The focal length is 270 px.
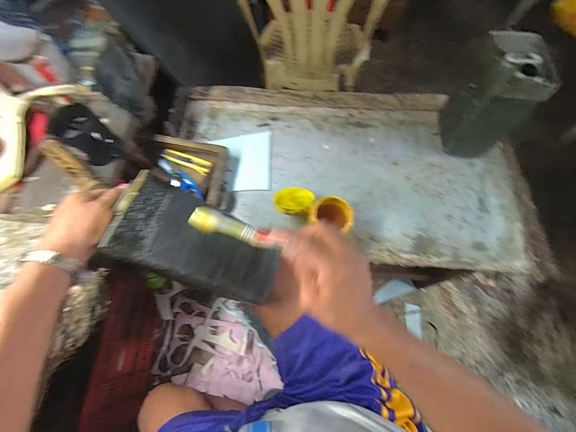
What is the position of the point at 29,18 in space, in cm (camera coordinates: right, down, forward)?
(-56.7, -43.3, 59.6)

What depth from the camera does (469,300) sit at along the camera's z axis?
3.367 feet

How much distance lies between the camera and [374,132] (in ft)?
2.534

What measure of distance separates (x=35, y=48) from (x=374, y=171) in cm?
80.0

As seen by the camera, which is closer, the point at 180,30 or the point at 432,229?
the point at 432,229

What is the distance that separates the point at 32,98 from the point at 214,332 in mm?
852

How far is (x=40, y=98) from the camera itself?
1.918 ft

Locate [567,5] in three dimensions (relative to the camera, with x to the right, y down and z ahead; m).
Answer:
(1.365, -1.028, 1.326)

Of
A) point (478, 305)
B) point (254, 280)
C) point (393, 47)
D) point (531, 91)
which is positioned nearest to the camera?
point (254, 280)

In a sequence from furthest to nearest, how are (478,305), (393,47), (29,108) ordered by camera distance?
(393,47) → (478,305) → (29,108)

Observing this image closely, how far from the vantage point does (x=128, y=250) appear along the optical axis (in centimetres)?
31.3

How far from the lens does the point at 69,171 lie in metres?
0.517

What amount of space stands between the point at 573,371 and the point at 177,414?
1.246 meters

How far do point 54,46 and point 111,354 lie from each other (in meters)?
0.790

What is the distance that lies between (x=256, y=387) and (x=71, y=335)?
0.638 meters

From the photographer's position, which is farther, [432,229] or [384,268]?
[384,268]

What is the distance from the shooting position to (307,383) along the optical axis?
44.5 cm

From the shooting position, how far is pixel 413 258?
63.9 cm

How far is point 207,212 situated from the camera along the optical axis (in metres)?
0.325

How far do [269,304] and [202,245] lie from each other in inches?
6.67

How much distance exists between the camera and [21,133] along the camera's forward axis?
22.23 inches

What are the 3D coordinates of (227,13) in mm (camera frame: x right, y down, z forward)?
(-189, -632, 846)

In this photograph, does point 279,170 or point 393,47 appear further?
point 393,47
